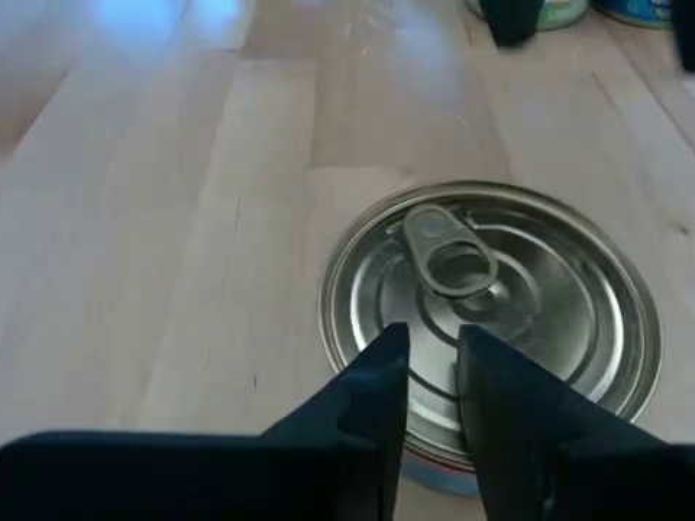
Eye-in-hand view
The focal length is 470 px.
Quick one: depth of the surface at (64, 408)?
About 154 mm from the camera.
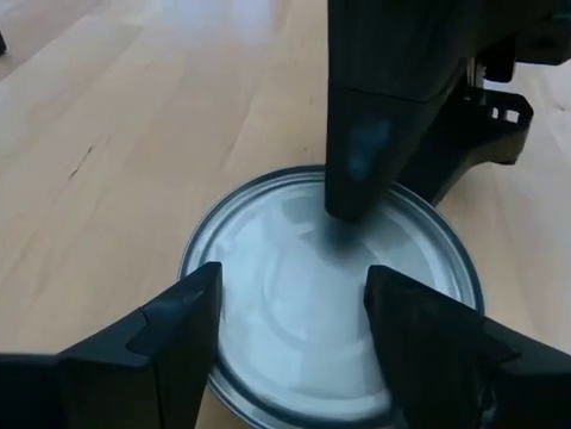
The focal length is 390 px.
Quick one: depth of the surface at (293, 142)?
About 213 mm from the camera.
